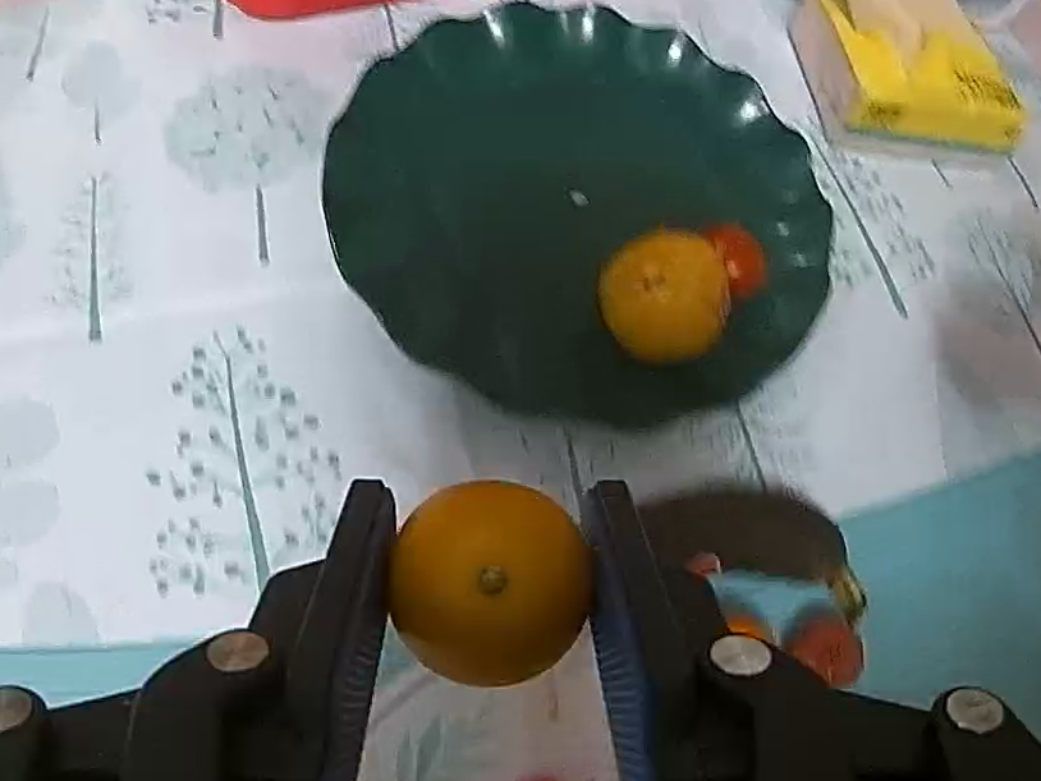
**Suppose the left side of the image were blacked out. Would the dark banana be hidden?
A. yes B. no**
B. no

**Suppose the image were accidentally flipped horizontally. Would the yellow tissue pack then show up to the left or right of the yellow-orange fruit at <660, 295>?
A. right B. left**
B. left

**If the frame stays fixed, which way must the picture move to put the small red tomato at <739, 257> in the centre, right or left?
A. right B. left**
B. left

**Moving the center of a region of interest from the yellow tissue pack over to the yellow-orange fruit at <660, 295>, is the horizontal move to the left or right?
A. right B. left**
B. left

**With 12 o'clock as straight ahead, which is closer to the direction of the dark banana for a viewer in front of the camera looking back at it: 3 o'clock or 9 o'clock?
A. 9 o'clock B. 3 o'clock**
A. 9 o'clock

**A hand reaching in from which edge of the photo is less likely to knock the small red tomato at <739, 257>, right or left?
A. right B. left**
B. left

